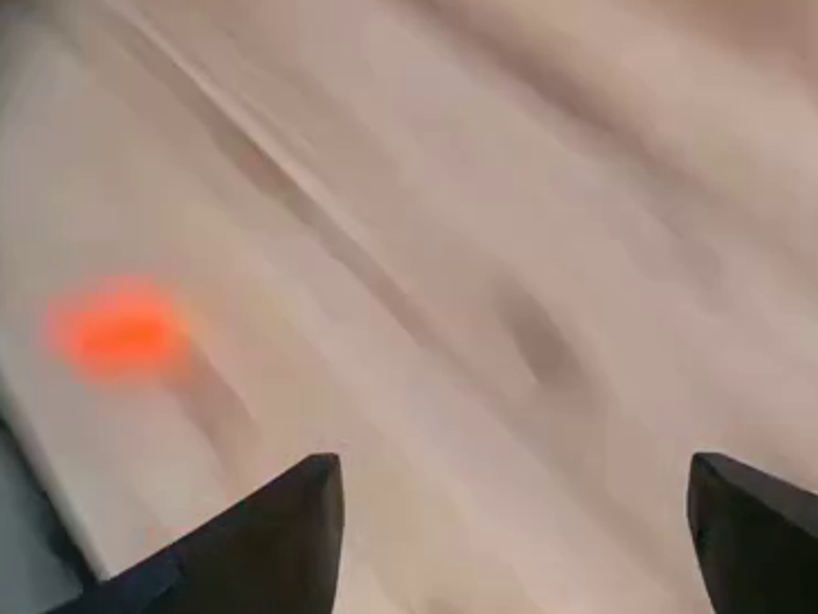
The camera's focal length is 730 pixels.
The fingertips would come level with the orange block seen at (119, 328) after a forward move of 275 millimetres.
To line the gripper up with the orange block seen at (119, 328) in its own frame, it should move 191 millimetres left and 66 millimetres down.
